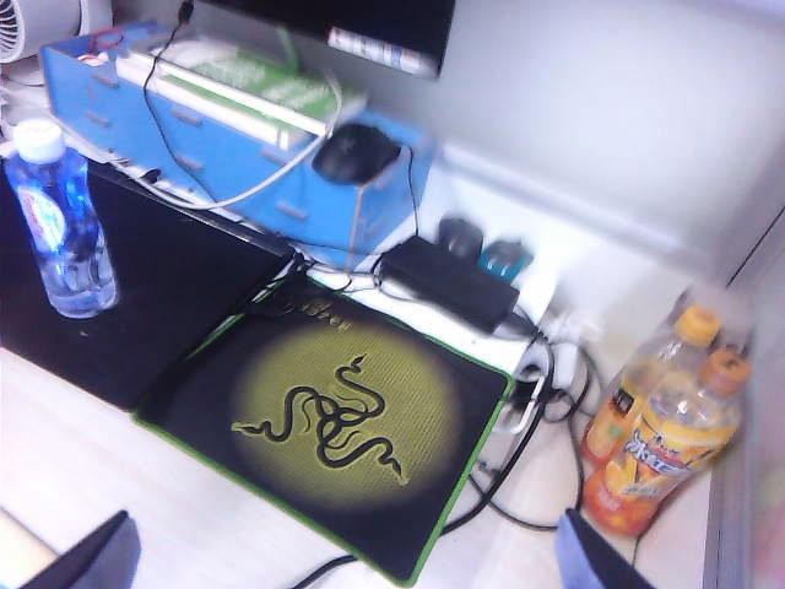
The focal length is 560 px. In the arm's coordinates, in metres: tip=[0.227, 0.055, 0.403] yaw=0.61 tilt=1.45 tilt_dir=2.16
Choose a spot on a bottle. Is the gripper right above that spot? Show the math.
Bottle: at (61, 221)
Going straight down, the gripper lands: below the image
Error right in the image ≈ -0.232 m
Error up in the image ≈ 0.327 m
Image right, in the arm's axes = (cos(yaw), sin(yaw)) = (cos(0.61), sin(0.61)) = (0.820, 0.573)
Image up, in the arm's axes = (-sin(yaw), cos(yaw)) = (-0.573, 0.820)
Move = error right × image right + error up × image up = -0.232 × (0.820, 0.573) + 0.327 × (-0.573, 0.820) = (-0.378, 0.135) m
New position = tip + move = (0.227, 0.055) + (-0.378, 0.135) = (-0.151, 0.190) m
Length of the move = √((-0.378)² + 0.135²) = 0.401 m
Lined up (within 0.02 m)? 0.401 ≥ 0.02, so no
